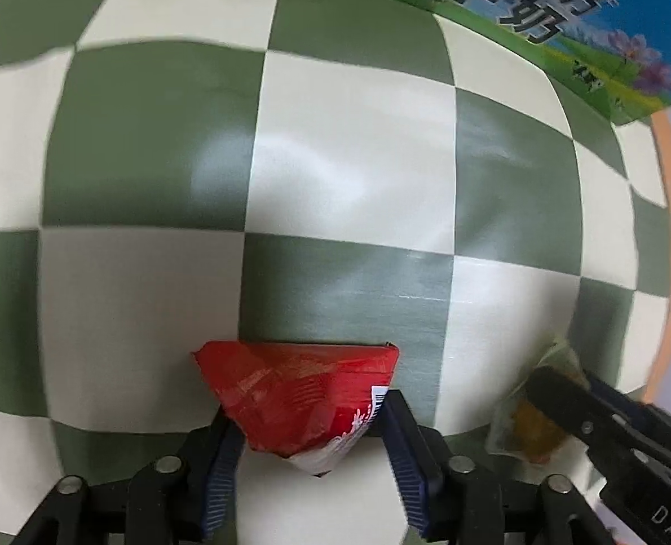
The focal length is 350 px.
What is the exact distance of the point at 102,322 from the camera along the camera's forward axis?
106 millimetres

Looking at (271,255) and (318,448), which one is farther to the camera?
(271,255)

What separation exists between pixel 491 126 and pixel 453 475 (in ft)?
0.501

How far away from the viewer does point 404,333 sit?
0.137 metres

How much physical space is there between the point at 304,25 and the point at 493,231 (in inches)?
4.92

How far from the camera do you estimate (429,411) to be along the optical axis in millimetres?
140

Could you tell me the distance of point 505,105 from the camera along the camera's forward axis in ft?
0.500

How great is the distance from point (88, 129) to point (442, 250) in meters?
0.153

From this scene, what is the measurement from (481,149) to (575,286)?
0.095 metres

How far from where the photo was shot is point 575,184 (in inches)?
6.56

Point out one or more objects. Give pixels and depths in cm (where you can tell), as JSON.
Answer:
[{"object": "red triangular snack packet", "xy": [298, 393], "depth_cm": 9.1}, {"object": "pastry packet", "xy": [529, 421]}]

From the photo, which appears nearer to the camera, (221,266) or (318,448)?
(318,448)

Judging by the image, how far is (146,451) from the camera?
0.107m

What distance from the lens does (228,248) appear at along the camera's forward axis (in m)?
0.119

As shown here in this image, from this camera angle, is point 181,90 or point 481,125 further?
point 481,125

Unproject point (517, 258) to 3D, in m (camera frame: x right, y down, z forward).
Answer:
(0.088, -0.008, 0.151)

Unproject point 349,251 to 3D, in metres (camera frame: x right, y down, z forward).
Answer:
(0.005, -0.008, 0.132)

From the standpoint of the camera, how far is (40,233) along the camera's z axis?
9.7 centimetres
